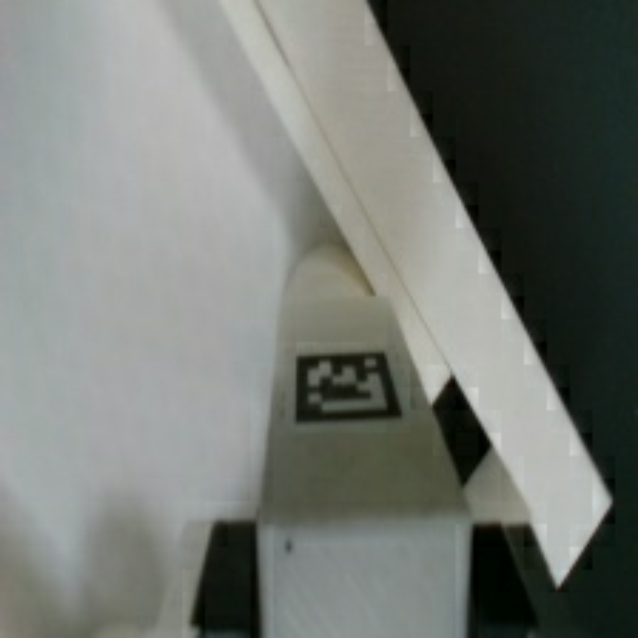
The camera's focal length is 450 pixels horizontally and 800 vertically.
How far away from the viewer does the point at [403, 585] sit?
63 mm

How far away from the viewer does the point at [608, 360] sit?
170 mm

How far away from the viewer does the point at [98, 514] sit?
161 mm

